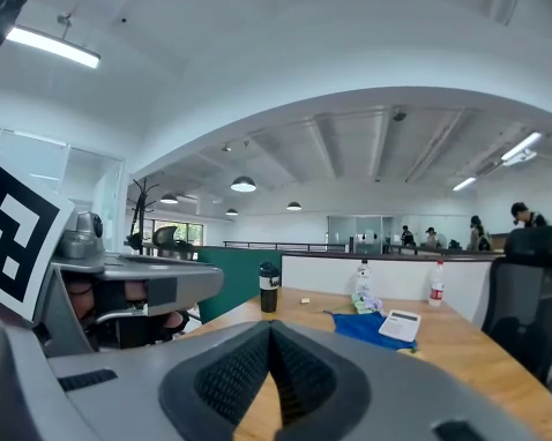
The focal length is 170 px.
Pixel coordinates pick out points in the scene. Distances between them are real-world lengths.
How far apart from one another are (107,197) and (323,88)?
3.541m

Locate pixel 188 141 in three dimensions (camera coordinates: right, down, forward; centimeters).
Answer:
(-95.6, -89.7, 174.8)

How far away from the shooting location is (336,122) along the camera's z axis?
3.448 metres

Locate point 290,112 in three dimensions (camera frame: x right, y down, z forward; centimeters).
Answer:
(12.3, -89.9, 134.6)

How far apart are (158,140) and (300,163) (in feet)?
13.110

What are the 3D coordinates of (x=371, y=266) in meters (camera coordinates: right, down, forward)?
(0.510, 0.235, 0.847)

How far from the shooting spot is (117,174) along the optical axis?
2316 mm

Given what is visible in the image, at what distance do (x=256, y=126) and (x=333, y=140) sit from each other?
3193mm

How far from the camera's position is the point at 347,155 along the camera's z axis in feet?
15.315

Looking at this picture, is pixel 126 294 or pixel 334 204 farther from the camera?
pixel 334 204

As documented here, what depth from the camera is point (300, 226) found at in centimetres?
583.2

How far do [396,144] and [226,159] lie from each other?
4455mm

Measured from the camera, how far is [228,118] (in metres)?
1.521

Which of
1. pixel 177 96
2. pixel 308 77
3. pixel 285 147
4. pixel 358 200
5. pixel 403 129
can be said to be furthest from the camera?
pixel 358 200

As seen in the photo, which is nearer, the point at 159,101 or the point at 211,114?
the point at 211,114

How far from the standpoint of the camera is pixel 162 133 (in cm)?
211.9

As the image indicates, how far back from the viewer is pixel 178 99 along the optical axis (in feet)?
6.781

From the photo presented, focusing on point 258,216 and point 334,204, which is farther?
point 258,216

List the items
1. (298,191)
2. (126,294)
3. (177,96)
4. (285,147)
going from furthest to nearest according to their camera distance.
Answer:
(298,191), (285,147), (177,96), (126,294)

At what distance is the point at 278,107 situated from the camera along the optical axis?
129.7 cm

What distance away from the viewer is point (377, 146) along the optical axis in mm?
3783

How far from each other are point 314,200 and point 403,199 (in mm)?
2937

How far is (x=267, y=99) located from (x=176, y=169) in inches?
191.63
